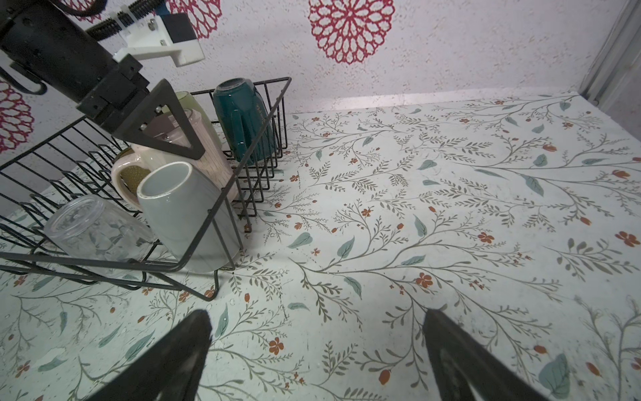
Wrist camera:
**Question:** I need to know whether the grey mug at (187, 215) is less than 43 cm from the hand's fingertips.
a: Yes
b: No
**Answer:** a

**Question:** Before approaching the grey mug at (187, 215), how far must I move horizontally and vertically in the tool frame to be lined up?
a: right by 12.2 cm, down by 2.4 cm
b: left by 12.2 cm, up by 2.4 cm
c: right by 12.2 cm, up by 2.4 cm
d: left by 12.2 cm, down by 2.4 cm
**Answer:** d

